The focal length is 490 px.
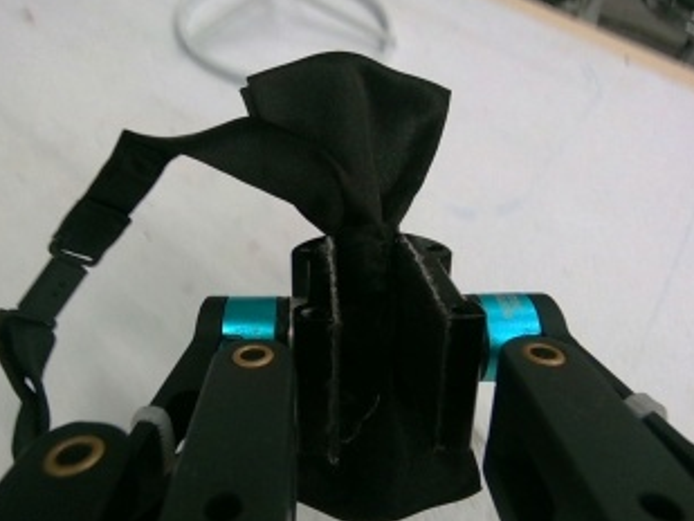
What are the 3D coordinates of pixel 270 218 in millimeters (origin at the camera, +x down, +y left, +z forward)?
(-18, 34, 215)

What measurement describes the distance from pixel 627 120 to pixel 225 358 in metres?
0.306

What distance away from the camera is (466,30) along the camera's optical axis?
0.333 metres

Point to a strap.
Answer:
(351, 126)

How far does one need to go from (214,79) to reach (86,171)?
0.299ft

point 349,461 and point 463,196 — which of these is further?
point 463,196

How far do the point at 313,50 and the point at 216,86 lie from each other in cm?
6.6

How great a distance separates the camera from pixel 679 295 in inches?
8.76

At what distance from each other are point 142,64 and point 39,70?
0.179 ft

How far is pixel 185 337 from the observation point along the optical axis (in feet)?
0.582

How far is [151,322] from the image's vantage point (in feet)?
0.587

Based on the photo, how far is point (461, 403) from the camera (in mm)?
83

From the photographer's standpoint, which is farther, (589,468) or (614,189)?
(614,189)

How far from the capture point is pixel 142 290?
18.6cm

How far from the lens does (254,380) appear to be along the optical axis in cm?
6.4

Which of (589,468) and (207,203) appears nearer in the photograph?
(589,468)

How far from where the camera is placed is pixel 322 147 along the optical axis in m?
0.111

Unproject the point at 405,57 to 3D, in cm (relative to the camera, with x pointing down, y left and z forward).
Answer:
(-12.6, -3.6, 30.5)
